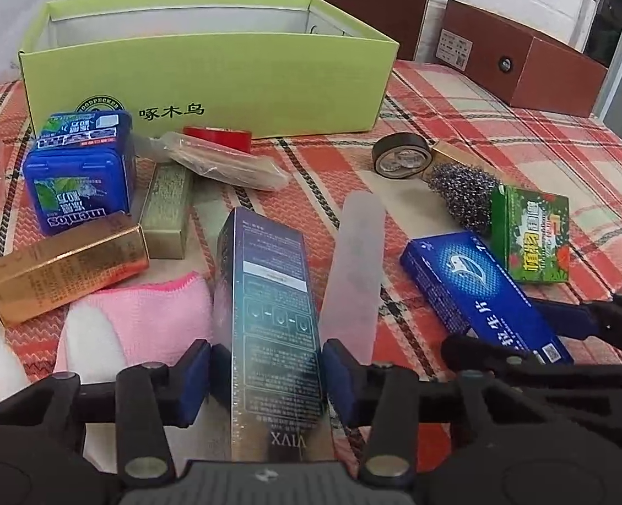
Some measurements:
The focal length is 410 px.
Pixel (326, 200) and pixel (416, 325): which is further from the camera? -> pixel (326, 200)
Compare the depth of pixel (421, 364) and pixel (492, 245). Which is farther? -> pixel (492, 245)
Relative to the camera, is pixel (38, 149) farther off than pixel (26, 229)? Reply YES or NO. -> NO
Find the depth of pixel (391, 160). I need it in centimeters. -> approx. 29.6 centimeters
